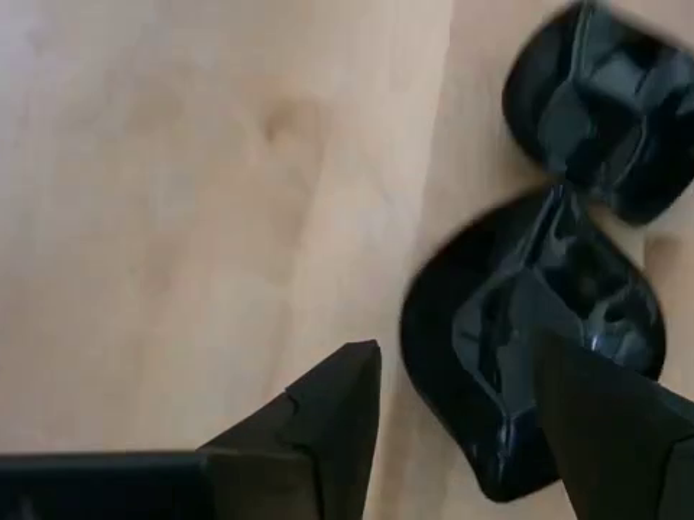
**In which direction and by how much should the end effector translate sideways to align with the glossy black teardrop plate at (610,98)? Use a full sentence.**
Seen from the wrist camera, the glossy black teardrop plate at (610,98) is offset from the fingertips by 74 mm to the right.

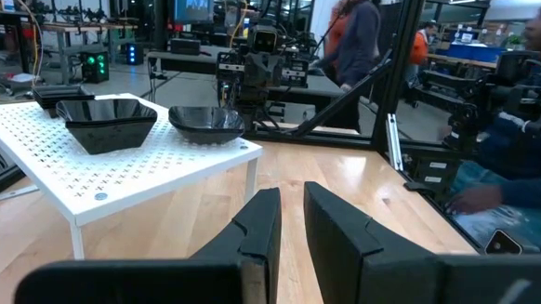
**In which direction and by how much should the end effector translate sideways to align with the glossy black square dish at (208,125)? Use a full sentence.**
Seen from the wrist camera, the glossy black square dish at (208,125) is offset from the fingertips by 72 mm to the left.

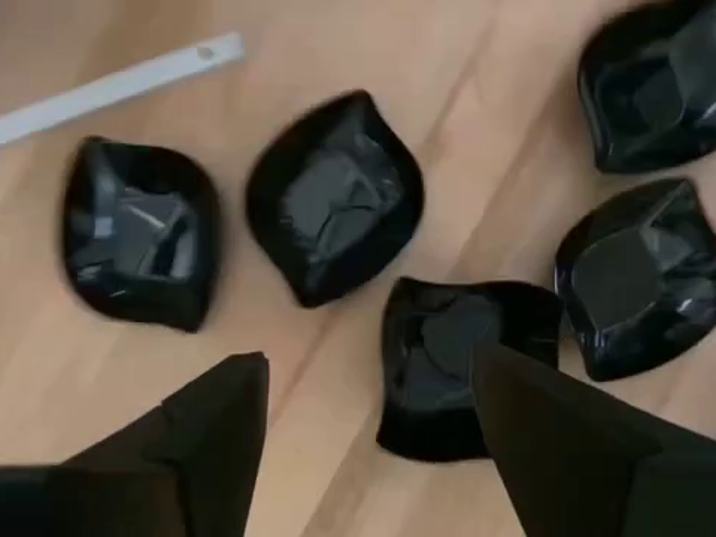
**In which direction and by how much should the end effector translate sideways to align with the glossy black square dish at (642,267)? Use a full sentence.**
Seen from the wrist camera, the glossy black square dish at (642,267) is offset from the fingertips by 152 mm to the right.

